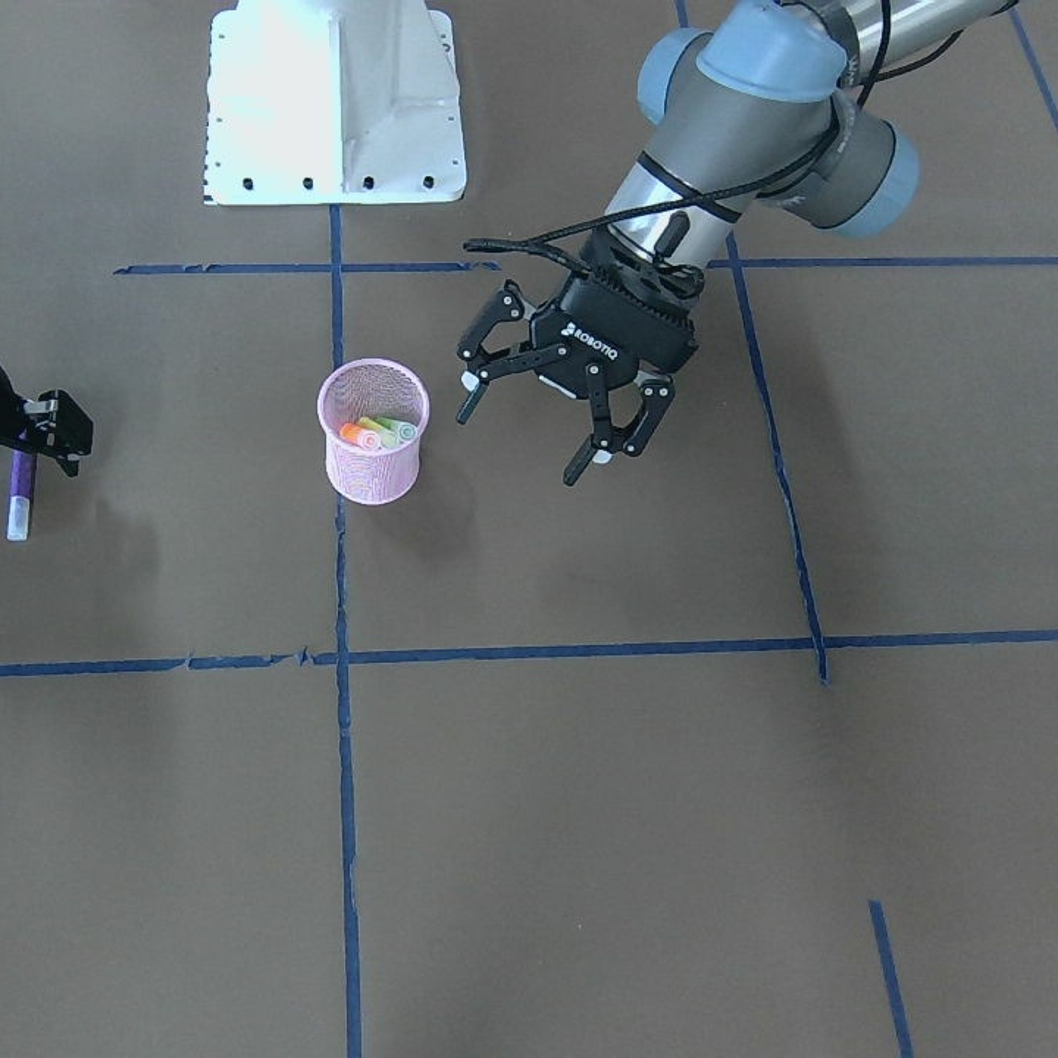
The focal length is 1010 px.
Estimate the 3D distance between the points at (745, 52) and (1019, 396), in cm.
56.8
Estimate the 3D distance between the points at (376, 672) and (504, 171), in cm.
55.6
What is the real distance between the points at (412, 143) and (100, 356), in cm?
39.1
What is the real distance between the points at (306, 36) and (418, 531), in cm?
47.1
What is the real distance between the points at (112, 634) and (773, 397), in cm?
63.9
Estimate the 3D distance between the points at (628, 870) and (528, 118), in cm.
76.5
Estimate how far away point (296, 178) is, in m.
1.020
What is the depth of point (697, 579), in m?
0.878
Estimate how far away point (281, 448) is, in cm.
91.2
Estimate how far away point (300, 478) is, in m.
0.897
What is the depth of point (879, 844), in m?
0.788
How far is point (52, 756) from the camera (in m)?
0.790
